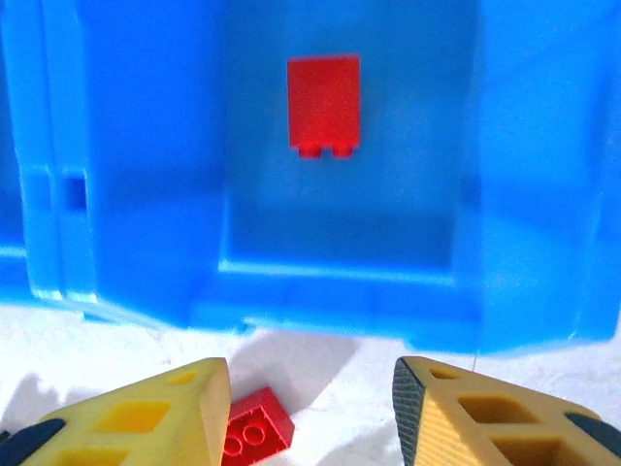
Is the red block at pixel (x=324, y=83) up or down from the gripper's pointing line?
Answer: It's up.
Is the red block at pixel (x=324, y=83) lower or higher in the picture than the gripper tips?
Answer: In the picture, the red block at pixel (x=324, y=83) appears higher than the gripper tips.
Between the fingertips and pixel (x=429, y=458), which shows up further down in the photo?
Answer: In the photo, pixel (x=429, y=458) appears further down.
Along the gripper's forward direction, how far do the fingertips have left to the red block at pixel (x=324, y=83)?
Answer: That'd be 11.5 cm.
